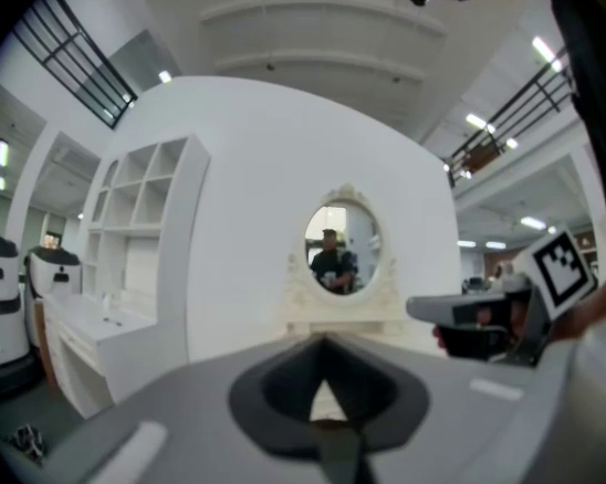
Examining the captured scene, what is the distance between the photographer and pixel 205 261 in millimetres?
965

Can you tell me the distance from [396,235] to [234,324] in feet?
3.643

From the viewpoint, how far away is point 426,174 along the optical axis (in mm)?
1040

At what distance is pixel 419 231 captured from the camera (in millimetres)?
945

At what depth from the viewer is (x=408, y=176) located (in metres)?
1.034

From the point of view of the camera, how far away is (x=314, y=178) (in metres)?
1.045

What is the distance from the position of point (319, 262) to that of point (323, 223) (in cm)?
22.8

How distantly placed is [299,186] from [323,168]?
8.21 inches

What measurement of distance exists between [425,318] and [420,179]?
1285 millimetres

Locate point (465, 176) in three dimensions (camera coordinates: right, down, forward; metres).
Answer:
(3.527, -1.536, 2.601)

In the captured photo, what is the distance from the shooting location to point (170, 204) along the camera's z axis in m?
0.801

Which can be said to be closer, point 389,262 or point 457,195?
point 389,262

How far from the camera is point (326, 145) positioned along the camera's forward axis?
1100 millimetres

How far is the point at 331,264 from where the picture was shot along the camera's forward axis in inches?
36.00

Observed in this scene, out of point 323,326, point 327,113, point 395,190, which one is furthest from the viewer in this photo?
point 327,113

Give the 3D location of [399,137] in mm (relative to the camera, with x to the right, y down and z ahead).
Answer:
(770, -876, 1119)

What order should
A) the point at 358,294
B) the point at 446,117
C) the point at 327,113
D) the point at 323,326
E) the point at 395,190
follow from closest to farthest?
the point at 323,326 < the point at 358,294 < the point at 395,190 < the point at 327,113 < the point at 446,117

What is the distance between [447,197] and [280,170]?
1.257 m

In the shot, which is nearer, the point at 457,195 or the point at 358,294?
the point at 358,294

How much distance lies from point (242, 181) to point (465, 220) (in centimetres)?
462.7

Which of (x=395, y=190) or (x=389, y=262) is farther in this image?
(x=395, y=190)

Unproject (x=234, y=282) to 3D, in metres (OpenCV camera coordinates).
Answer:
(-0.399, 0.231, 0.932)

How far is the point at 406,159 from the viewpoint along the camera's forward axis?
1.067 metres
